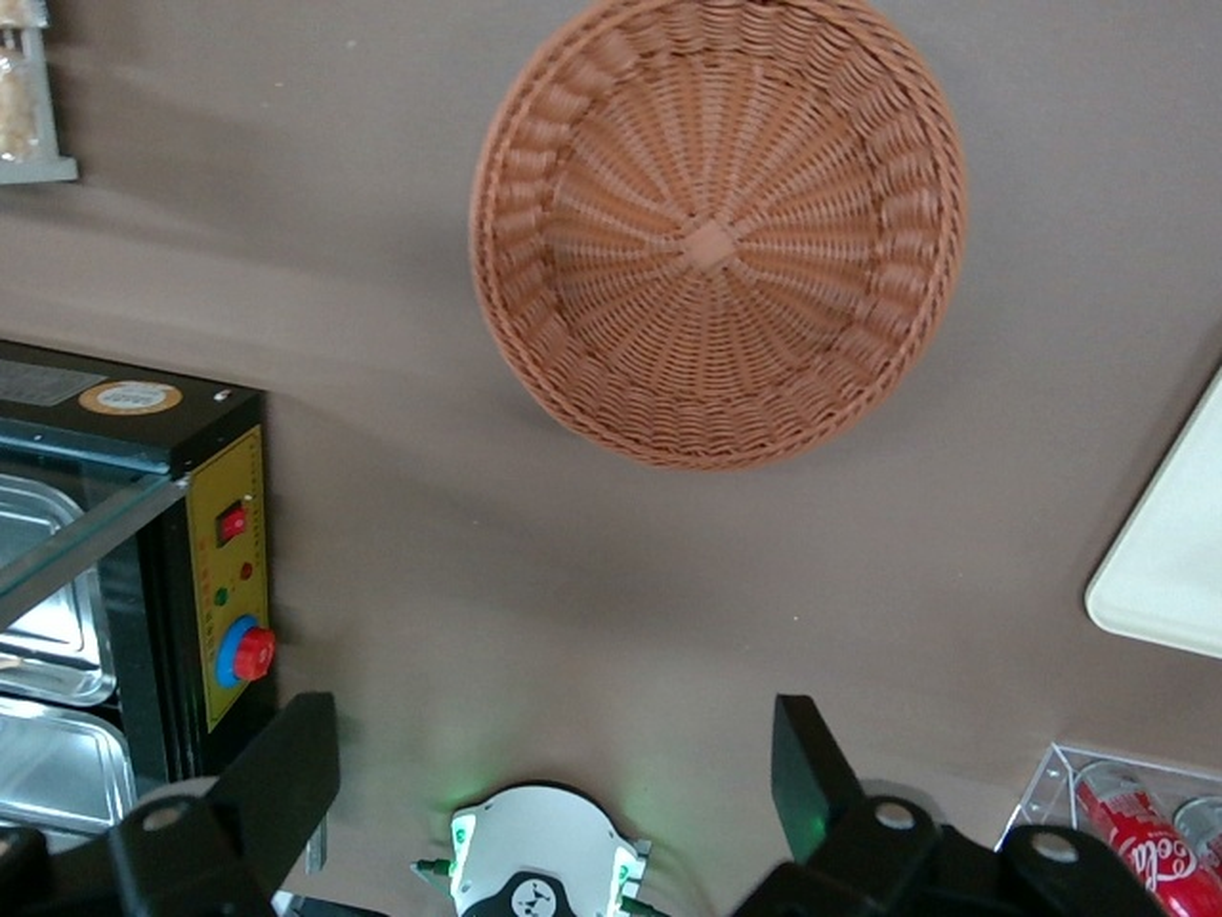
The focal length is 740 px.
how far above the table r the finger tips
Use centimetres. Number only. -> 39.2
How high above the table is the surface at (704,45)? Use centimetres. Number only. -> 1.7
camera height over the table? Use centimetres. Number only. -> 51.6
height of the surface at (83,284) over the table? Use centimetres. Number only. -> 0.0
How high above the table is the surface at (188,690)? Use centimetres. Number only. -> 12.1
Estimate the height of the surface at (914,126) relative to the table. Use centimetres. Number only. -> 4.5
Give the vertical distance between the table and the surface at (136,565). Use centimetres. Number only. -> 13.5
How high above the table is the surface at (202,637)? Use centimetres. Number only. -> 10.8
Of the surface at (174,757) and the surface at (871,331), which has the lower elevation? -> surface at (871,331)
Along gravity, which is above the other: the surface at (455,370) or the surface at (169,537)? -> surface at (169,537)
